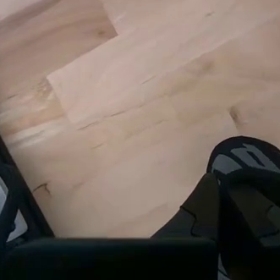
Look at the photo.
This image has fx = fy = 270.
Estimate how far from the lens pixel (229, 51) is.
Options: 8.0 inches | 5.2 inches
8.0 inches
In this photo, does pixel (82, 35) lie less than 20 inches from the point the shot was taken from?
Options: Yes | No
Yes
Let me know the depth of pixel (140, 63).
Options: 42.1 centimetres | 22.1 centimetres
22.1 centimetres
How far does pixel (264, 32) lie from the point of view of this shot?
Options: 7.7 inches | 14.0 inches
7.7 inches
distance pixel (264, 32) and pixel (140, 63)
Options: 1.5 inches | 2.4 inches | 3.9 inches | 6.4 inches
3.9 inches
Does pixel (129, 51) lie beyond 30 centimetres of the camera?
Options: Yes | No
No
